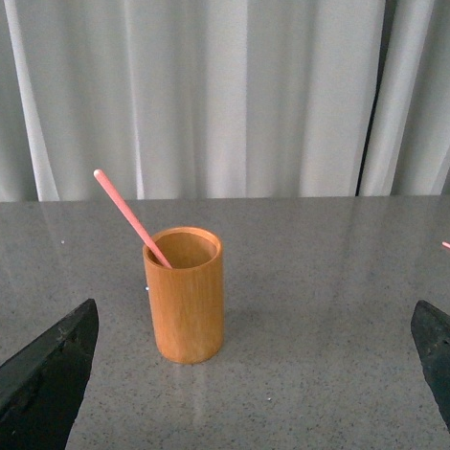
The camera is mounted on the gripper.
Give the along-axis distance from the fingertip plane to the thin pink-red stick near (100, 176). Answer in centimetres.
21.3
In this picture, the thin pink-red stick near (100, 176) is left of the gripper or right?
left
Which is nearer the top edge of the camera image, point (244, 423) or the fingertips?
the fingertips
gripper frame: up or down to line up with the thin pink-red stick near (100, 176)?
down
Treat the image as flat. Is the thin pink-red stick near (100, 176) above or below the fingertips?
above
